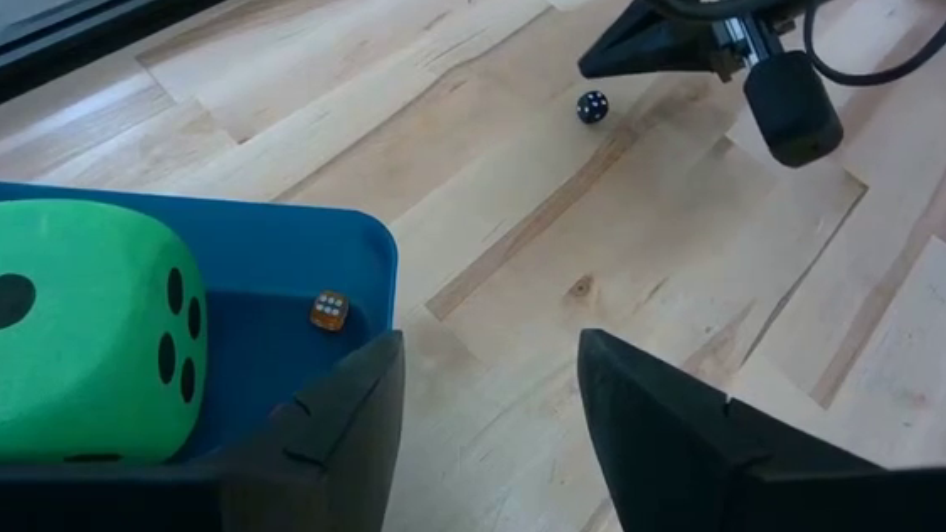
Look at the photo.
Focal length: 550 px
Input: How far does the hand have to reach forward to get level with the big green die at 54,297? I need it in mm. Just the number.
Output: 51
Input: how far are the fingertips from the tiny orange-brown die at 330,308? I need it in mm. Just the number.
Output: 148
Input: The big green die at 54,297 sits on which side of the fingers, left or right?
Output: left
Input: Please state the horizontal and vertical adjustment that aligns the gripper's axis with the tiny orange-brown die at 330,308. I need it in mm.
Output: left 62, then down 51
